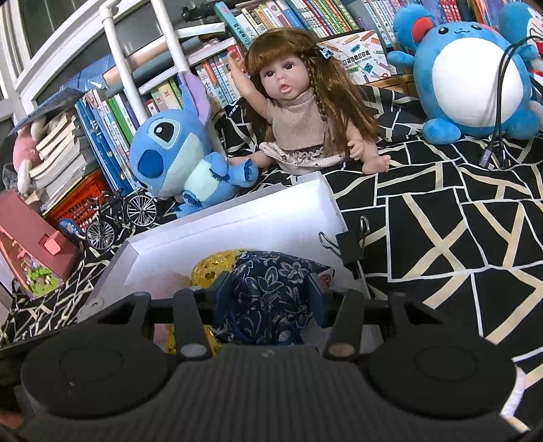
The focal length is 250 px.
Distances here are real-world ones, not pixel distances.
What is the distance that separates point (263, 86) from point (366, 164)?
181 millimetres

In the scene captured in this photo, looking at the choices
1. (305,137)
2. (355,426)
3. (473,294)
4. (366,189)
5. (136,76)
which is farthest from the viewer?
(136,76)

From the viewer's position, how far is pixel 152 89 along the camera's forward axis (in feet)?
1.35

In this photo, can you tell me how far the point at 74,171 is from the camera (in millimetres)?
411

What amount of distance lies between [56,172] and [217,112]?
387 mm

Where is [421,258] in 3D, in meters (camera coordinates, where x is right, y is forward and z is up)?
(0.126, 0.180, -0.033)

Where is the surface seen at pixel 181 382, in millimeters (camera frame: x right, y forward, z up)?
(-20, 47, -38)

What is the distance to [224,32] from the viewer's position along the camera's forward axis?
1.204 ft

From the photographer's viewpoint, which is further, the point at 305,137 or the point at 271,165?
the point at 271,165

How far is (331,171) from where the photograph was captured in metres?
0.35

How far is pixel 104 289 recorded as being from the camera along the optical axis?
276 mm

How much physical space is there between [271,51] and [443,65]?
239mm

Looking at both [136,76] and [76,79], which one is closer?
[136,76]

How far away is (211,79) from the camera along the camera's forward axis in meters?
0.41

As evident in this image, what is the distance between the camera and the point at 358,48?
360mm

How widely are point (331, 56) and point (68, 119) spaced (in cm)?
53.3

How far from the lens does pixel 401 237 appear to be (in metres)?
0.21

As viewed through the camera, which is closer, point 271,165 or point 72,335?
point 72,335

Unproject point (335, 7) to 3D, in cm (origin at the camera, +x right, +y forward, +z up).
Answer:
(13.3, 36.2, 41.9)

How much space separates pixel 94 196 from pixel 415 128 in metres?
0.63

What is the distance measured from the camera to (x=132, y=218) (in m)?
0.46

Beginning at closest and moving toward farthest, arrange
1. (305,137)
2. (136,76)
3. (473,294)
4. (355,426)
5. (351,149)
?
(355,426) → (473,294) → (351,149) → (305,137) → (136,76)

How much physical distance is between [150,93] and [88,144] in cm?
17.1
